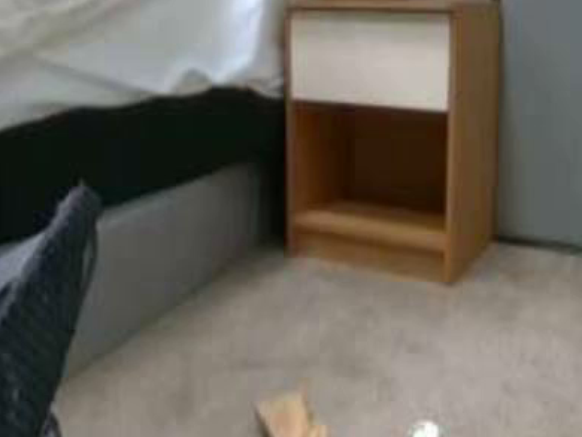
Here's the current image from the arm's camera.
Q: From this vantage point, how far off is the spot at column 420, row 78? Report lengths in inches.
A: Approx. 55.2 inches
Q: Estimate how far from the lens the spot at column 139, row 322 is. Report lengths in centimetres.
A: Approx. 129.8 centimetres
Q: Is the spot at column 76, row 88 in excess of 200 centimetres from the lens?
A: No
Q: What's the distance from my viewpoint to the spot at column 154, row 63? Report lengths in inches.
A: Approx. 49.0 inches
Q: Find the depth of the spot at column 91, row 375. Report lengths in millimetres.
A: Approx. 1157 millimetres
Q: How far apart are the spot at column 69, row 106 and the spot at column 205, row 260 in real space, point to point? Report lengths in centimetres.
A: Approx. 43.6 centimetres
